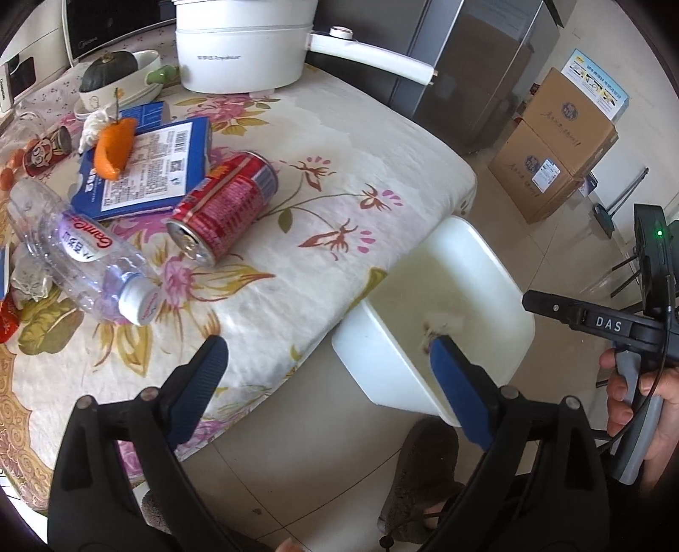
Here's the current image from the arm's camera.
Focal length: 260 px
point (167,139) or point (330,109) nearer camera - Point (167,139)
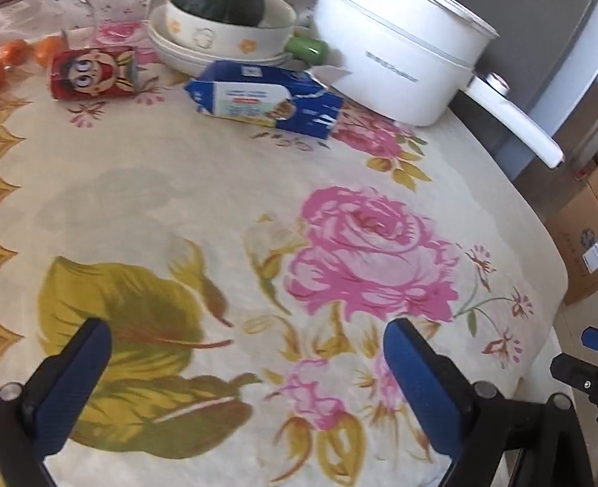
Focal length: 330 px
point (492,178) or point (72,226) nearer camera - Point (72,226)
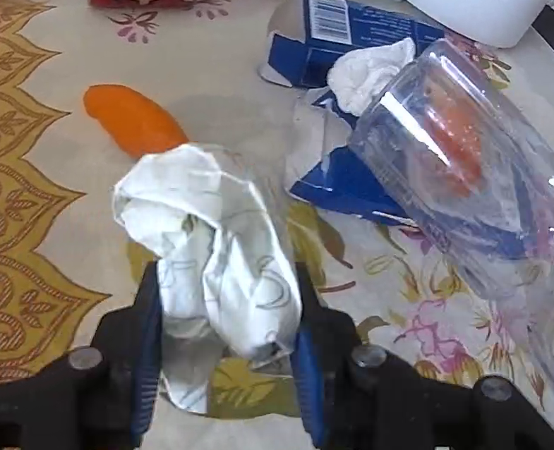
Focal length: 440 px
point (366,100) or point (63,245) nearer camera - Point (63,245)
